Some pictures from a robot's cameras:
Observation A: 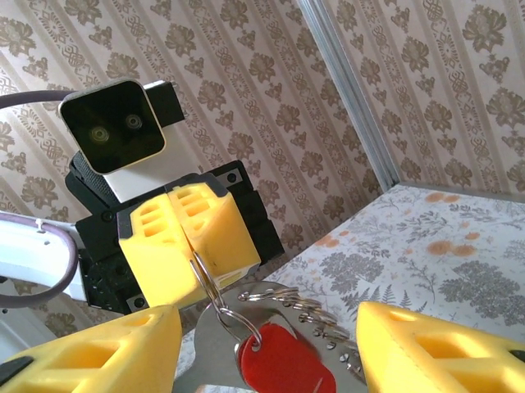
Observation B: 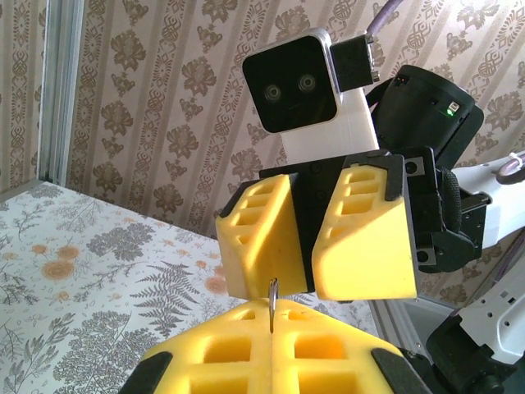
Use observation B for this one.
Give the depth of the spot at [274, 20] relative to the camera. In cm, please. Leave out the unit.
56.7

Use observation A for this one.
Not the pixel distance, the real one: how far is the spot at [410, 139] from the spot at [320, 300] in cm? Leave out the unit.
45.2

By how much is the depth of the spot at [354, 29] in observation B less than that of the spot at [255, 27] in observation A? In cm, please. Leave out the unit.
19.4

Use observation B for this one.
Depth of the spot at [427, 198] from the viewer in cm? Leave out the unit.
15.6

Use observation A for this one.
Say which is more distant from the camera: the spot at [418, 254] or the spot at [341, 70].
spot at [341, 70]

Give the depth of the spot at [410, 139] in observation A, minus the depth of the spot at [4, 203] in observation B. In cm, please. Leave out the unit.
22.3

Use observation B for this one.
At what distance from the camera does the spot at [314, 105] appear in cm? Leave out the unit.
16.2

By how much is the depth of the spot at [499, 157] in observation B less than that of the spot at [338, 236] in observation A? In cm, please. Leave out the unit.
13.6

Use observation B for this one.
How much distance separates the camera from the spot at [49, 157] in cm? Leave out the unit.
67.3

